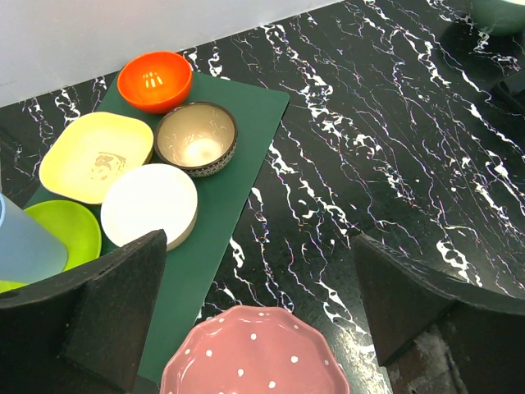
### In which direction and by how much should the end effector translate sideways to align with the white bowl seen at <153, 197>?
140 millimeters to the left

### Give the horizontal offset in the image from the fingertips to the blue cup seen at <34, 256>.
255 millimeters to the left

### What forward distance along the tool axis separates the fingertips from the white bowl seen at <153, 197>?
185 millimeters

